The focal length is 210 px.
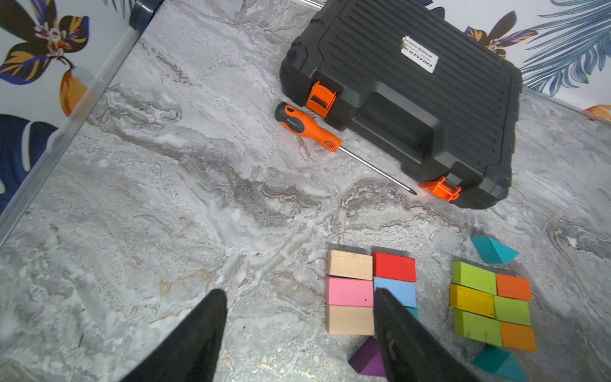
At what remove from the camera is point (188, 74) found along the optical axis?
337 millimetres

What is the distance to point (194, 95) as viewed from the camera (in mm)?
328

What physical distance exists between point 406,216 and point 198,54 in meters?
0.42

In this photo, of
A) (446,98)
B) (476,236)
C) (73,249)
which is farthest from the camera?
(476,236)

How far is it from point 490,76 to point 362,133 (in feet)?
0.83

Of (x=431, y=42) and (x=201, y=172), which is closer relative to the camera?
(x=201, y=172)

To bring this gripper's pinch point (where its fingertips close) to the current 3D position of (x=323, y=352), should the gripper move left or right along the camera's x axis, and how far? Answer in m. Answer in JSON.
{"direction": "right", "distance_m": 0.027}

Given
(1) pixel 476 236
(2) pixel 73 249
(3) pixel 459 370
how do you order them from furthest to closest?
(1) pixel 476 236, (2) pixel 73 249, (3) pixel 459 370

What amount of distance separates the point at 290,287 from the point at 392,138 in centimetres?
24.0

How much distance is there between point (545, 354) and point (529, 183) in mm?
265

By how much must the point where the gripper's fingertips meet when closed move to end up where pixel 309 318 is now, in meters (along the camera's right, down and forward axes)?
(0.011, 0.112, 0.173)

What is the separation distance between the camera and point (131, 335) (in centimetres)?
23.0

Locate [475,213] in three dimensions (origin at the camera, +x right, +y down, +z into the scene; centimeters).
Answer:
(29.9, 5.3, 36.5)

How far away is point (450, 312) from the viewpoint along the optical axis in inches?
12.03

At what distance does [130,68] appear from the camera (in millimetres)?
320

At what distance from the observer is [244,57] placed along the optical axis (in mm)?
369

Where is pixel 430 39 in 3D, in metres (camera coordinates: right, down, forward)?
(0.218, -0.221, 0.359)

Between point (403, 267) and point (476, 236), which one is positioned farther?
point (476, 236)

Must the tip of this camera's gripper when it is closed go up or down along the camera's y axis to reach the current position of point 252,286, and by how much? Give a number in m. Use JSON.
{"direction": "down", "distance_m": 0.073}

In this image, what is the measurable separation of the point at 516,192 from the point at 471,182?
0.19 metres

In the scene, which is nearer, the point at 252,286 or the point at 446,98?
the point at 252,286

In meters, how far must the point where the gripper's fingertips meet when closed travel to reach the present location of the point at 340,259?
0.20

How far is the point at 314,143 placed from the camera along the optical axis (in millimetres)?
343

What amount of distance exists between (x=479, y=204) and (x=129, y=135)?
1.650 ft

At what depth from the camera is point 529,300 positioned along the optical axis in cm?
33.4

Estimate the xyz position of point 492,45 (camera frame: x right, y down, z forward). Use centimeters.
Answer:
(43.3, -28.4, 48.1)

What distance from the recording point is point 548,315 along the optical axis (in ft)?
1.09
